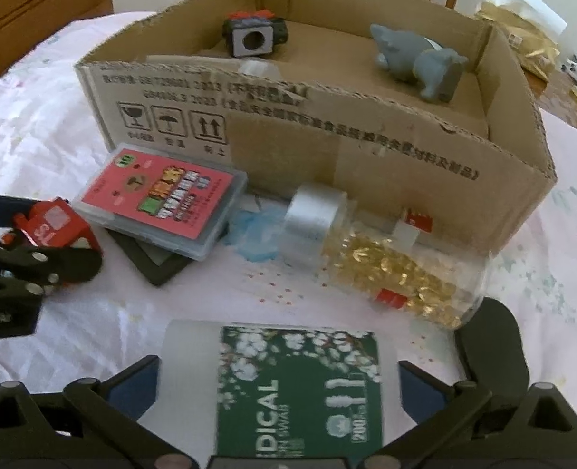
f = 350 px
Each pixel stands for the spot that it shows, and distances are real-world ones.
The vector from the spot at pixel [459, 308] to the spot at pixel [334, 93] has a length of 4 in.
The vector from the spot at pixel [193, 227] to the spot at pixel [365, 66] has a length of 8 in.
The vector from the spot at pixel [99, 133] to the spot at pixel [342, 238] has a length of 8 in.
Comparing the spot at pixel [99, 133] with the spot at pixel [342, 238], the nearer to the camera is the spot at pixel [342, 238].
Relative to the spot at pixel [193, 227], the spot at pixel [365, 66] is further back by 5 in.
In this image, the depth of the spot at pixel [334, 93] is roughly 5 in.
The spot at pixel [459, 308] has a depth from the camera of 5 in.
